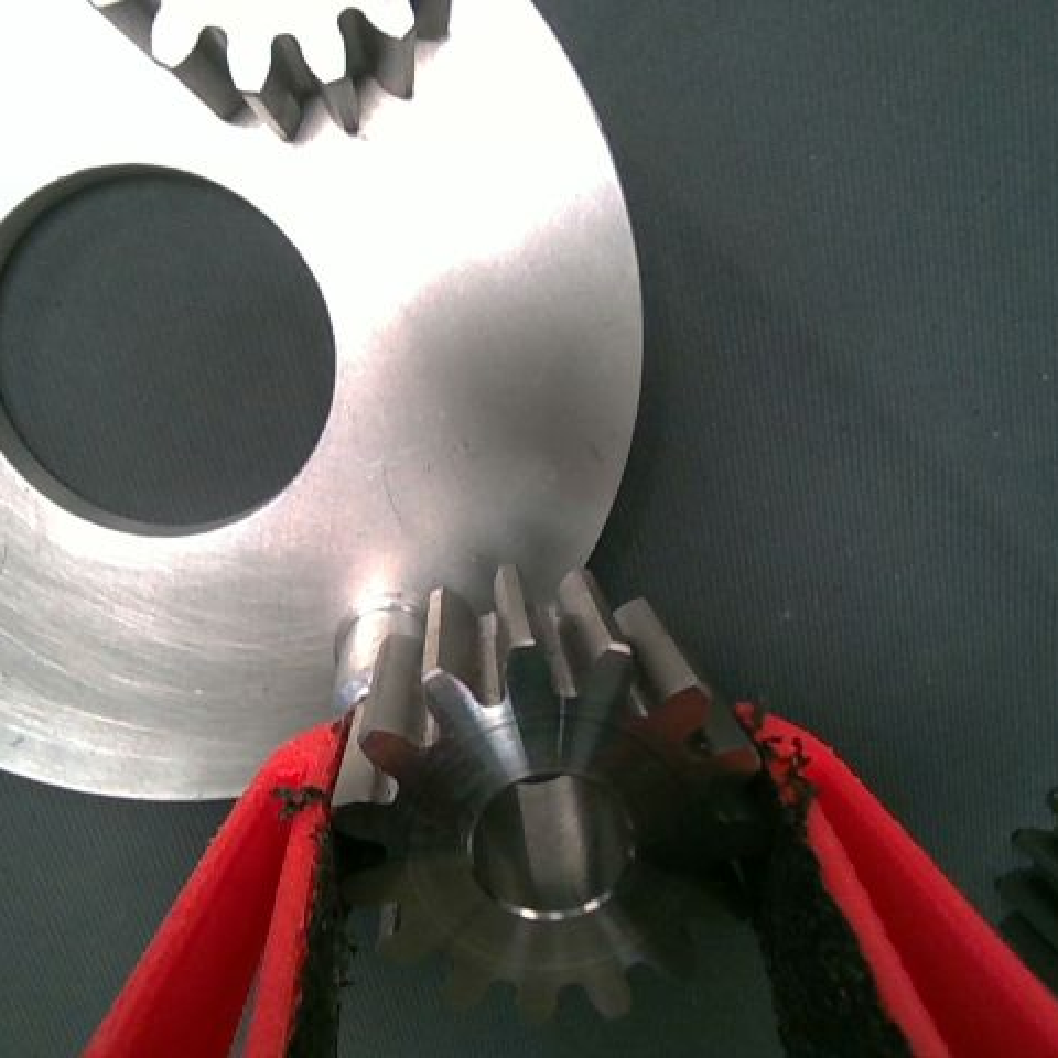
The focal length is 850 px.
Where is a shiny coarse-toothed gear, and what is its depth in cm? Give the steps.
Position in the image: (558, 781)
Edge pixels: (448, 960), (650, 606)
Span in pixels = sqrt((650 - 448)^2 + (960 - 606)^2) = 408 px
True span: about 4.1 cm
Distance from the camera = focal length * true span / span in pixels = 850 * 4.1 / 408 = 8.5 cm
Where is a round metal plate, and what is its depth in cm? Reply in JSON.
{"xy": [80, 649], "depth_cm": 12.8}
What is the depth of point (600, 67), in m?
0.121
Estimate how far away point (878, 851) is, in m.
0.072
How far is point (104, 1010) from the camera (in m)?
0.149
